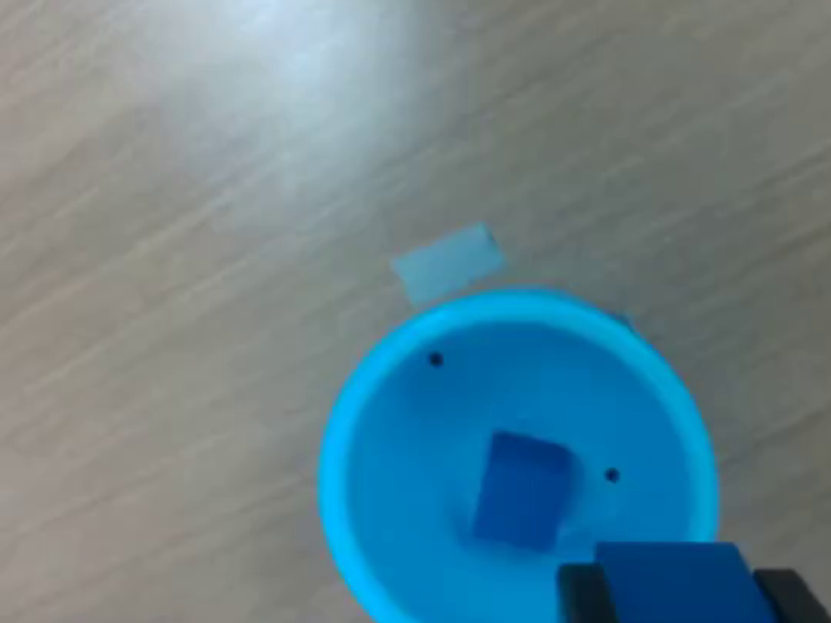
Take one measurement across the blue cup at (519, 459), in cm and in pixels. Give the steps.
Actual size ≈ 9.9 cm
Edge pixels: (351, 590), (657, 354)
Size in the image = √((657 − 351)² + (590 − 354)²) = 386 px
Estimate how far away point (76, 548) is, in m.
0.325
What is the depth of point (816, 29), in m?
0.282
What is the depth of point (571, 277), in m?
0.299
